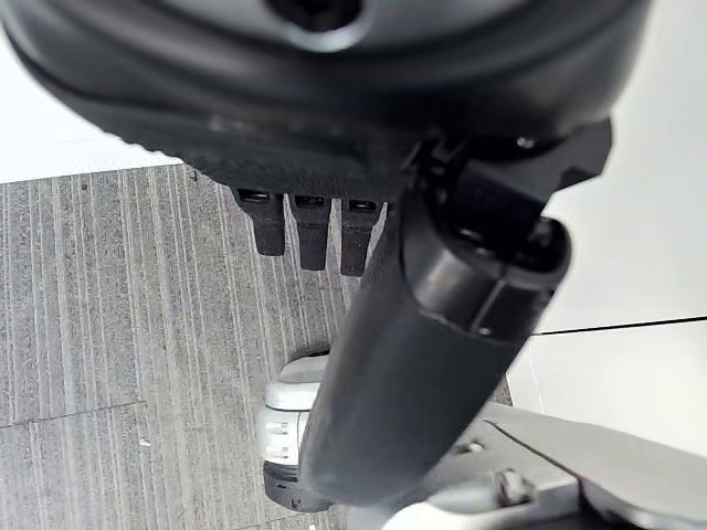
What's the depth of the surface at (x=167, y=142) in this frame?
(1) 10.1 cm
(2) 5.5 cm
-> (2)
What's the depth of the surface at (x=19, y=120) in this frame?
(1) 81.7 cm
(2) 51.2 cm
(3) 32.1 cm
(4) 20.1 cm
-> (2)
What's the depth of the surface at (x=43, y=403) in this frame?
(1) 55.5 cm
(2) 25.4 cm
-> (1)
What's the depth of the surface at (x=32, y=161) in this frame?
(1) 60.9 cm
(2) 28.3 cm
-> (1)
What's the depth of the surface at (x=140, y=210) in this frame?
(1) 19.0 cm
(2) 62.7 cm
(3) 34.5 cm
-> (2)
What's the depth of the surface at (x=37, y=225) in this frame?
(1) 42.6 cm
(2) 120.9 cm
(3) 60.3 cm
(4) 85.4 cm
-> (3)
